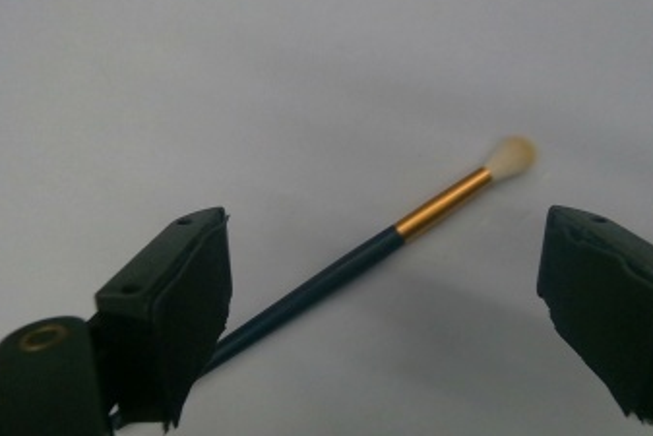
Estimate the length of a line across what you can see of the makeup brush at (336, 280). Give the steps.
Physical size ~ 13.7 cm
Opposite edges: (203, 375), (530, 144)
Size in pixels = sqrt((530 - 203)**2 + (375 - 144)**2) = 400 px
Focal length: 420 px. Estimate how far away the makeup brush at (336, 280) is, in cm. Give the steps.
Depth = focal length * physical size / size in pixels = 420 * 13.7 / 400 = 14.4 cm
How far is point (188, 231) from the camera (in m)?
0.085
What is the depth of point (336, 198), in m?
0.151
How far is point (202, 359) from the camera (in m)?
0.080
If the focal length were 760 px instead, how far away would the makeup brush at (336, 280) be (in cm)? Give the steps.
Depth = focal length * physical size / size in pixels = 760 * 13.7 / 400 = 26.0 cm
